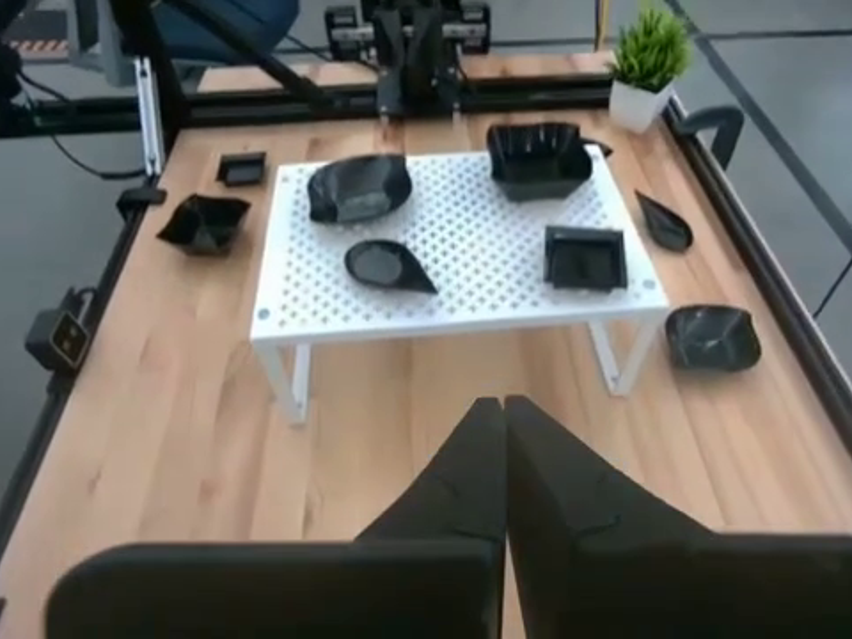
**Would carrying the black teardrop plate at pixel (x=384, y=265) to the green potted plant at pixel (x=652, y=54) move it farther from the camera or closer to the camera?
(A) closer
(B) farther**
B

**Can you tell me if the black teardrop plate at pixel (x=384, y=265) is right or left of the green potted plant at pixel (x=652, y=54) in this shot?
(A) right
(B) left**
B

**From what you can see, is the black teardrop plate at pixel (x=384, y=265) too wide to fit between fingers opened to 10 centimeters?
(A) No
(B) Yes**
A

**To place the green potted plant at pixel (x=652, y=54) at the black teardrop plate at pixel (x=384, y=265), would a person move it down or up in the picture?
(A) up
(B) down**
B

